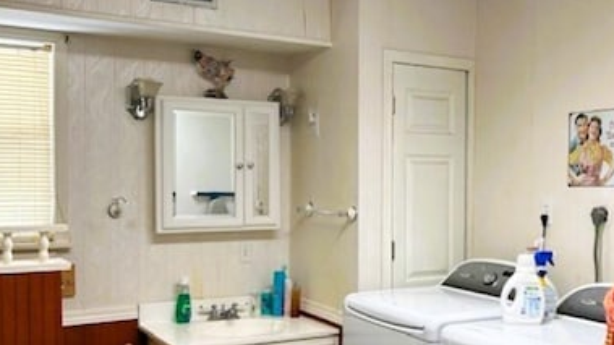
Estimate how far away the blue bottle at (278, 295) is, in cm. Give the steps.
Edges: (279, 268), (277, 317)
Physical span ≈ 25.3 cm
Apparent span = √((279 - 277)² + (317 - 268)²) = 49 px
Focal length ≈ 780 px
Depth = focal length × physical span / apparent span = 780 × 25.3 / 49 = 402.7 cm
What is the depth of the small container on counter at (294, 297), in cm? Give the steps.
Edges: (295, 283), (294, 317)
Physical span ≈ 17.8 cm
Apparent span = √((295 - 294)² + (317 - 283)²) = 34 px
Depth = focal length × physical span / apparent span = 780 × 17.8 / 34 = 408.4 cm
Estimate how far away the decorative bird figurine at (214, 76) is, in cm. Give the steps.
Edges: (212, 55), (212, 98)
Physical span ≈ 21.6 cm
Apparent span = 98 - 55 = 43 px
Depth = focal length × physical span / apparent span = 780 × 21.6 / 43 = 391.8 cm
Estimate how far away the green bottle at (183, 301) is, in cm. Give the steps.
Edges: (182, 278), (182, 324)
Physical span ≈ 22.3 cm
Apparent span = 324 - 278 = 46 px
Depth = focal length × physical span / apparent span = 780 × 22.3 / 46 = 378.1 cm
